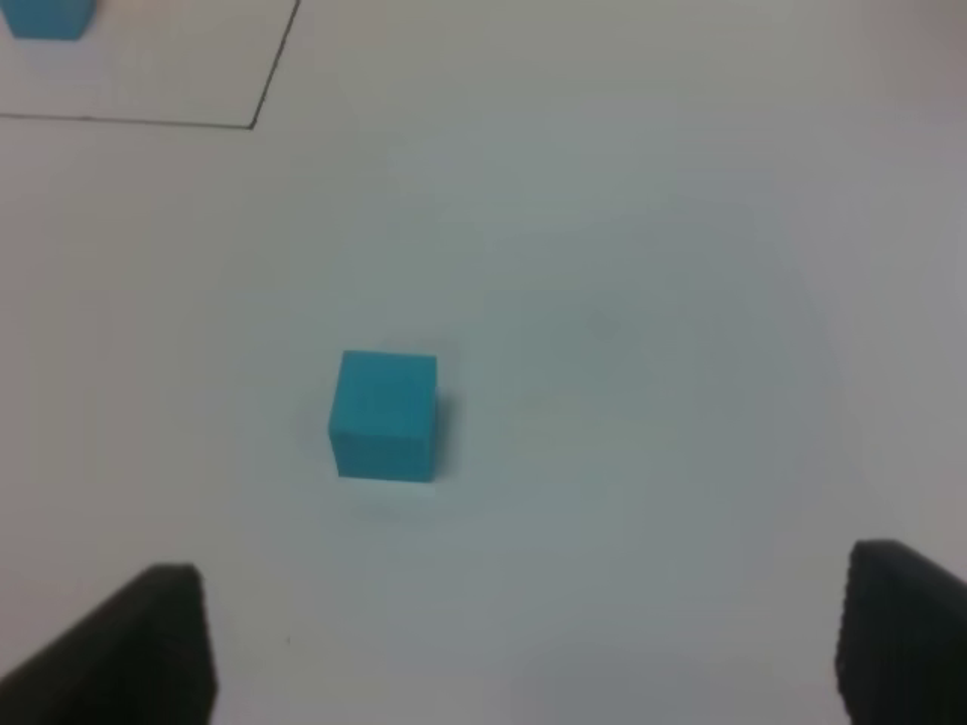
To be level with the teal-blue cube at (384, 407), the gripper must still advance 0.24 m.
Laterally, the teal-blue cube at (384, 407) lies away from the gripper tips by 0.04 m left.
